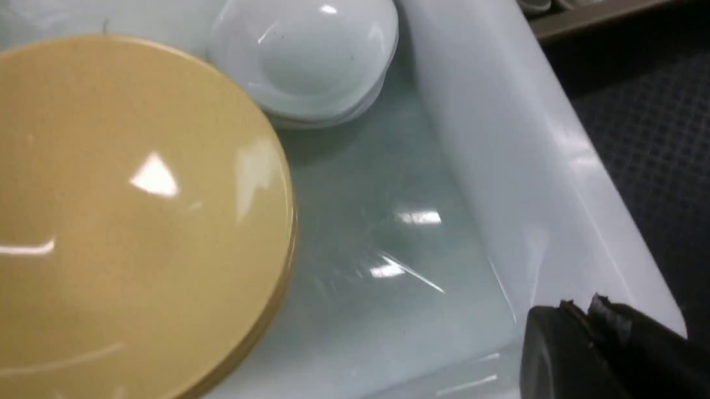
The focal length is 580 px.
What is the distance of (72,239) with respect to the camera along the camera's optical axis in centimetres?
37.7

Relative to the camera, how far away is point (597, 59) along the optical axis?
475 mm

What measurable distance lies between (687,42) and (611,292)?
30.4 cm

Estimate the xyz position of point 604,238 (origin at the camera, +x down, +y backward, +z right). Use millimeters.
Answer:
(19, -278, 119)

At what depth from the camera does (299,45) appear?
17.40 inches

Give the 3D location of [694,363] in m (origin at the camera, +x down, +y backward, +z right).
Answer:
(0.025, -0.089, 0.052)

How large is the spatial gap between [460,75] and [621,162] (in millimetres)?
161

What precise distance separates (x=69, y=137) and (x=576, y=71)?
0.376 metres

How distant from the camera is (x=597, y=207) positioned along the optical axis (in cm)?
28.3

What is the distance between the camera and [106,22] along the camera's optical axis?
49.4cm

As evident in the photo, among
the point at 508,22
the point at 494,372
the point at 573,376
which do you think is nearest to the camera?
the point at 573,376

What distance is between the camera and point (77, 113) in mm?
355

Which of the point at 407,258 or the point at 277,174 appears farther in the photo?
the point at 407,258

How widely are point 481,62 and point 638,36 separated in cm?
21.9

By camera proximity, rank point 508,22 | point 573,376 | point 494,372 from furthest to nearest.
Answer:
1. point 494,372
2. point 508,22
3. point 573,376

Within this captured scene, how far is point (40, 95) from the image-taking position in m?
0.341

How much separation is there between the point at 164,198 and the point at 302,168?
0.106 m

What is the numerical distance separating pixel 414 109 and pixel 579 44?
0.148 meters

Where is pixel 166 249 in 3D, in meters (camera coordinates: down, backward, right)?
(0.032, -0.376, -0.121)

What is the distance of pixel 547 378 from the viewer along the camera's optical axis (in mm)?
107

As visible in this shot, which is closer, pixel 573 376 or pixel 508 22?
pixel 573 376

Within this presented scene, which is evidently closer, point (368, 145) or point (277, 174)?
point (277, 174)

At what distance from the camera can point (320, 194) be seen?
0.436 metres
